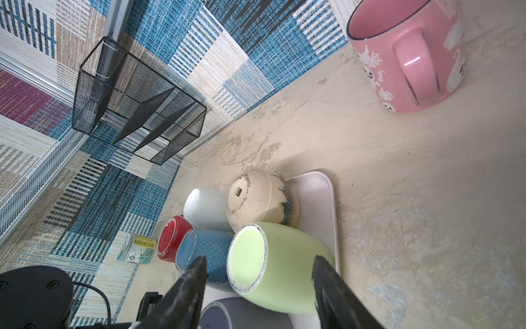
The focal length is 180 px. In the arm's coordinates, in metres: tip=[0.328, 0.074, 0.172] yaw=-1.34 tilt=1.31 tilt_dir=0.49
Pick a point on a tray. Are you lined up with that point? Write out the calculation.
Tray: pixel (311, 185)
Where the gripper would land, going straight down: (374, 304)
Gap right in the image ≈ -0.034 m
Gap up in the image ≈ 0.145 m
Image right, in the arm's axes = (cos(yaw), sin(yaw)) = (cos(-1.34), sin(-1.34)) = (0.229, -0.973)
Image up, in the arm's axes = (-sin(yaw), cos(yaw)) = (0.973, 0.229)
Move = gap right × image right + gap up × image up = -0.034 × (0.229, -0.973) + 0.145 × (0.973, 0.229) = (0.133, 0.066) m
Target = tip + move = (0.328, 0.074) + (0.133, 0.066) = (0.461, 0.140) m
Length of the move = √(0.133² + 0.066²) = 0.148 m
Lined up (within 0.02 m)? 0.148 ≥ 0.02, so no
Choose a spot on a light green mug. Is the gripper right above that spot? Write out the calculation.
Light green mug: pixel (272, 251)
Where the gripper would land, going straight down: (374, 304)
Gap right in the image ≈ -0.038 m
Gap up in the image ≈ 0.030 m
Image right, in the arm's axes = (cos(yaw), sin(yaw)) = (cos(-1.34), sin(-1.34)) = (0.229, -0.973)
Image up, in the arm's axes = (-sin(yaw), cos(yaw)) = (0.973, 0.229)
Move = gap right × image right + gap up × image up = -0.038 × (0.229, -0.973) + 0.030 × (0.973, 0.229) = (0.020, 0.044) m
Target = tip + move = (0.328, 0.074) + (0.020, 0.044) = (0.348, 0.118) m
Length of the move = √(0.020² + 0.044²) = 0.048 m
Lined up (within 0.02 m)? 0.048 ≥ 0.02, so no
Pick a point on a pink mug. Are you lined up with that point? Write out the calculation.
Pink mug: pixel (406, 36)
Where the gripper would land, going straight down: (374, 304)
Gap right in the image ≈ 0.129 m
Gap up in the image ≈ 0.155 m
Image right, in the arm's axes = (cos(yaw), sin(yaw)) = (cos(-1.34), sin(-1.34)) = (0.229, -0.973)
Image up, in the arm's axes = (-sin(yaw), cos(yaw)) = (0.973, 0.229)
Move = gap right × image right + gap up × image up = 0.129 × (0.229, -0.973) + 0.155 × (0.973, 0.229) = (0.180, -0.090) m
Target = tip + move = (0.328, 0.074) + (0.180, -0.090) = (0.508, -0.016) m
Length of the move = √(0.180² + (-0.090)²) = 0.201 m
Lined up (within 0.02 m)? 0.201 ≥ 0.02, so no
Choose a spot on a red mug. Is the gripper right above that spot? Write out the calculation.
Red mug: pixel (178, 226)
Where the gripper would land, going straight down: (374, 304)
Gap right in the image ≈ -0.297 m
Gap up in the image ≈ 0.136 m
Image right, in the arm's axes = (cos(yaw), sin(yaw)) = (cos(-1.34), sin(-1.34)) = (0.229, -0.973)
Image up, in the arm's axes = (-sin(yaw), cos(yaw)) = (0.973, 0.229)
Move = gap right × image right + gap up × image up = -0.297 × (0.229, -0.973) + 0.136 × (0.973, 0.229) = (0.064, 0.320) m
Target = tip + move = (0.328, 0.074) + (0.064, 0.320) = (0.392, 0.394) m
Length of the move = √(0.064² + 0.320²) = 0.326 m
Lined up (within 0.02 m)? 0.326 ≥ 0.02, so no
